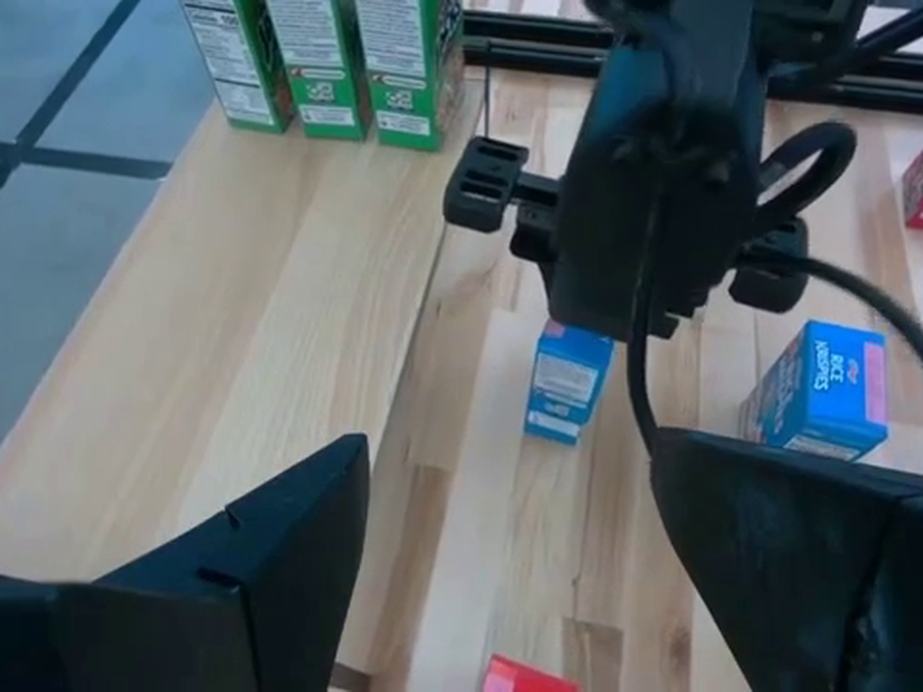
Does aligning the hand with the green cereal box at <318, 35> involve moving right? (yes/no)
no

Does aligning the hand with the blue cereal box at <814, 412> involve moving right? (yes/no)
yes

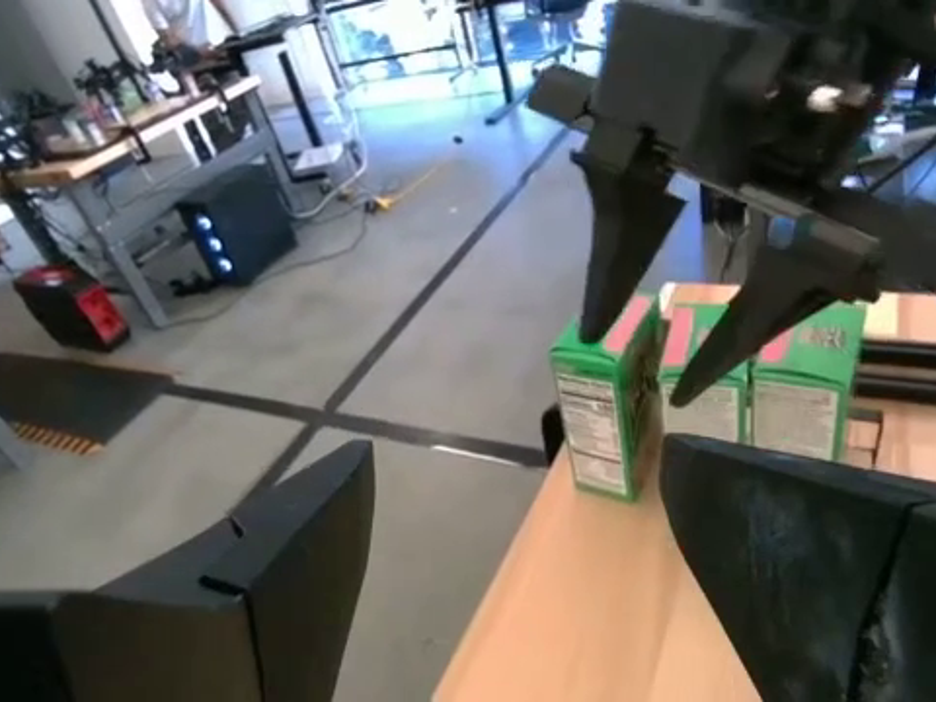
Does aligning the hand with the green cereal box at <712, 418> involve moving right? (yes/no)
yes

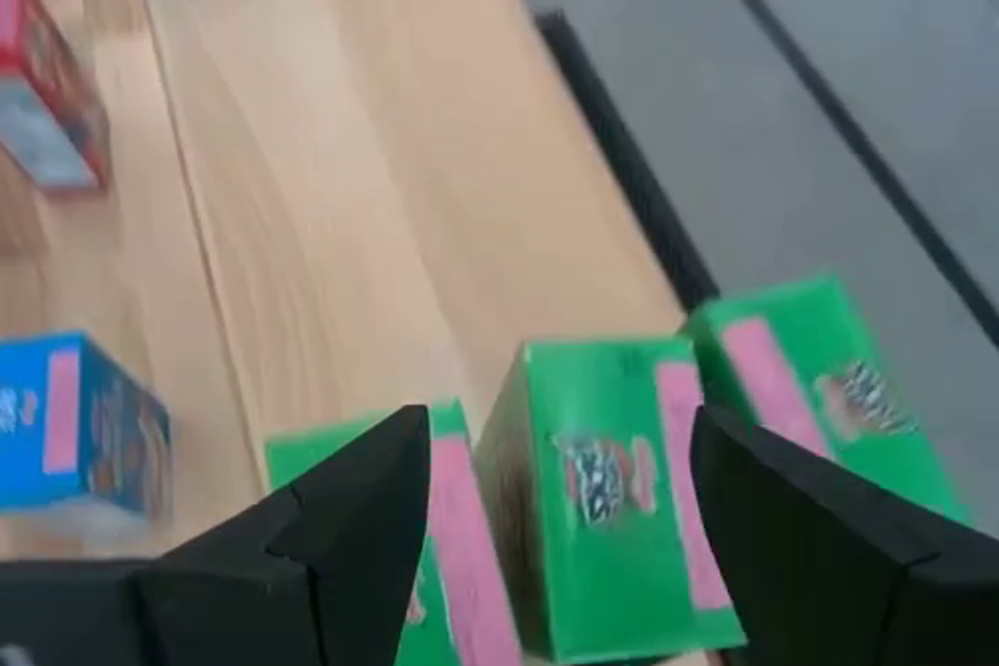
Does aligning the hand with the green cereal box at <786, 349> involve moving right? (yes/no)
yes

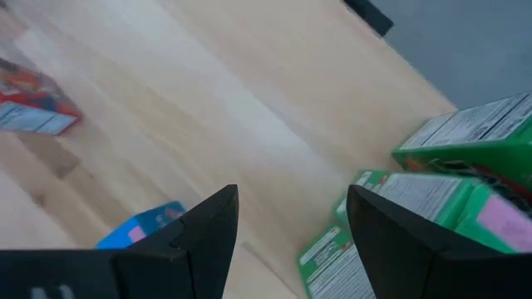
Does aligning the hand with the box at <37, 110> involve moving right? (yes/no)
no

